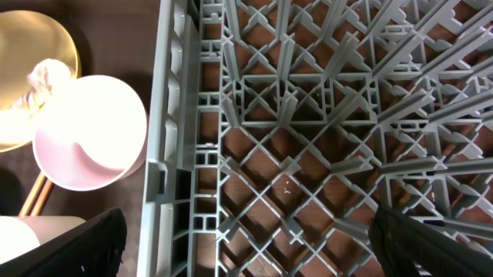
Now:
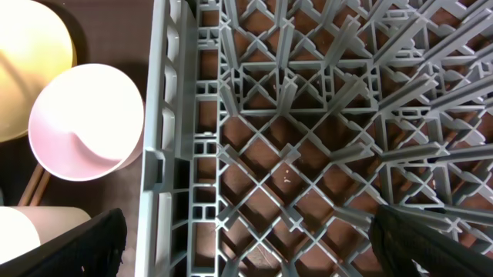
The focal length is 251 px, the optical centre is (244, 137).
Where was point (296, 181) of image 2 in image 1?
[297, 192]
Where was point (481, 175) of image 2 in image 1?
[480, 188]
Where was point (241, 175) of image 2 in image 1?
[242, 186]
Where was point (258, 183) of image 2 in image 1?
[258, 194]
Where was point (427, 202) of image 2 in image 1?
[427, 215]
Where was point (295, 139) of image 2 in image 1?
[295, 151]
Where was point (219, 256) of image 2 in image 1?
[220, 267]
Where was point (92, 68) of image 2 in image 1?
[96, 80]
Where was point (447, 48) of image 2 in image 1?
[444, 63]
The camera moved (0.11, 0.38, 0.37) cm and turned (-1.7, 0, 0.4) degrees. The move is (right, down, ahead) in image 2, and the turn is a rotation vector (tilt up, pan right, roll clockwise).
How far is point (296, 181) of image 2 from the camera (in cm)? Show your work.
In image 1: (297, 192)
Lens distortion: small
With the camera's turn undone = (297, 192) rotated by (1.7, 0, -0.4) degrees = (297, 184)
Parallax in y = 184 - 181 = 3 px, too small to triangulate
Estimated depth ≈ 27.1 cm
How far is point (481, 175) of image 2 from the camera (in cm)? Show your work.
In image 1: (480, 188)
Lens distortion: small
With the camera's turn undone = (480, 188) rotated by (1.7, 0, -0.4) degrees = (479, 179)
Parallax in y = 179 - 175 = 4 px, too small to triangulate
Estimated depth ≈ 24.2 cm
